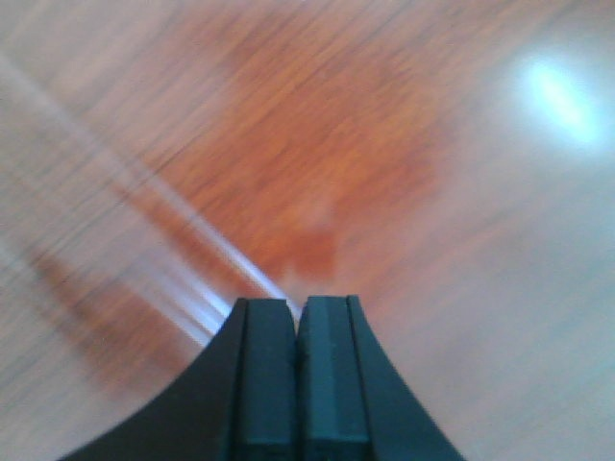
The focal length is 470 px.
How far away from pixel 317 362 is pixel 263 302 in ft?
0.080

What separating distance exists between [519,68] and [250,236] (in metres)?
0.098

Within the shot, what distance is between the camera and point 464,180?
0.154 meters

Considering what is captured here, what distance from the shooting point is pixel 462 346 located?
0.165 metres

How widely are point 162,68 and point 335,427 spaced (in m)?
0.116

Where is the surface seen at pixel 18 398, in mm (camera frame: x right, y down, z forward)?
(-96, 65, 166)

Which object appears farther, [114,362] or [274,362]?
[114,362]

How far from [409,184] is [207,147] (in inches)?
2.60

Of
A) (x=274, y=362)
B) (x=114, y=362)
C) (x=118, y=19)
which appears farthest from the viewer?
(x=114, y=362)

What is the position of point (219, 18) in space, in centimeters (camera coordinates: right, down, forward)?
(-2.3, -5.7, 14.2)

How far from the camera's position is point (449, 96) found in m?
0.149

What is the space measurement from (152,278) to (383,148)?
0.088 meters

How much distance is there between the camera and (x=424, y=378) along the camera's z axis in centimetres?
16.8

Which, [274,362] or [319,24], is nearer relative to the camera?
[274,362]

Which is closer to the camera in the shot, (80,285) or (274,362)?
(274,362)

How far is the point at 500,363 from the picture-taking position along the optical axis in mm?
166

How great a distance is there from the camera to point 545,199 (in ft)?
0.506

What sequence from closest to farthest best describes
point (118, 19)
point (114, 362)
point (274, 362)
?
point (274, 362) < point (118, 19) < point (114, 362)

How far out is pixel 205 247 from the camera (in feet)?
0.519

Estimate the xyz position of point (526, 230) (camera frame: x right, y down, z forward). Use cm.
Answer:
(7.5, 0.7, 15.7)

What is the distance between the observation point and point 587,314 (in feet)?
0.530

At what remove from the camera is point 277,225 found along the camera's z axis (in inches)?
6.16
